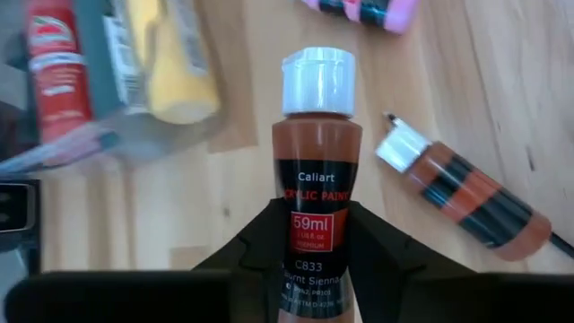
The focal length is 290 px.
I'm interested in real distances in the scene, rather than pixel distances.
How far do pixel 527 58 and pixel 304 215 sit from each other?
20.1 cm

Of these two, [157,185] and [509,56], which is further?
[157,185]

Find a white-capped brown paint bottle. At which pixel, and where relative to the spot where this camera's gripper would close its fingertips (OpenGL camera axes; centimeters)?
[316, 179], offset (-0.2, 1.3, 1.9)

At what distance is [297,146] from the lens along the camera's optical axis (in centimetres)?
9.2

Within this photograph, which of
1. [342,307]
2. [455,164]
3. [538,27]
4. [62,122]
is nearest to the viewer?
[342,307]

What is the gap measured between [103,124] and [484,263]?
0.28 m

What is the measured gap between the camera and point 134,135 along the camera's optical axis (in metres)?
0.22

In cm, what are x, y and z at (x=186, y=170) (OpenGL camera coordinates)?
(-8.6, -0.6, -24.8)

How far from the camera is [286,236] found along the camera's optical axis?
9.2 cm

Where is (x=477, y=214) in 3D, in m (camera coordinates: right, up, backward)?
(0.107, -0.029, -0.162)

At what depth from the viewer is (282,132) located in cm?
9.6

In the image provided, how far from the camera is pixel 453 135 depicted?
0.648 ft

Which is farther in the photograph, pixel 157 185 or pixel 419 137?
pixel 157 185

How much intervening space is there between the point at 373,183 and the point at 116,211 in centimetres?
22.5

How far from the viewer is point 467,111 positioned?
7.74 inches

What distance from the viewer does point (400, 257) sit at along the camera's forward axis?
6.5 cm

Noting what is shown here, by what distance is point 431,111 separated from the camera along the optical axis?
20.2 centimetres

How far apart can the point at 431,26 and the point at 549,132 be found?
0.10m
